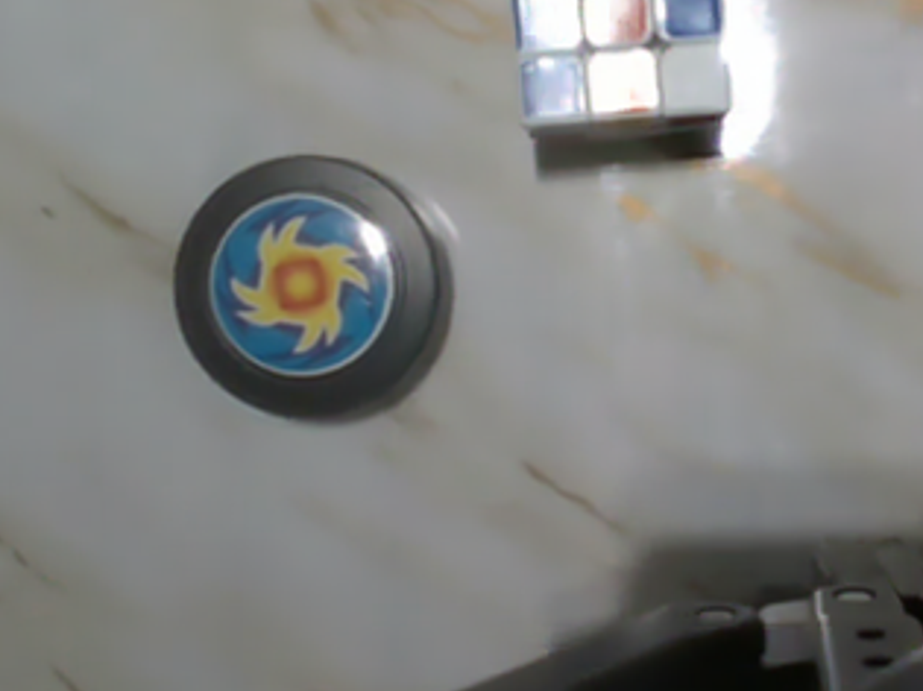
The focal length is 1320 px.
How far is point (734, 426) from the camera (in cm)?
39.2
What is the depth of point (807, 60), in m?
0.391
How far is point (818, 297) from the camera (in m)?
0.391
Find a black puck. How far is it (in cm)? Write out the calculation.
Position in the image: (314, 282)
Edges: (177, 289), (449, 289)
Span in the image = 449 - 177 = 272 px
Actual span ≈ 7.4 cm
Distance = focal length · actual span / span in the image = 1320 · 7.4 / 272 = 35.9 cm
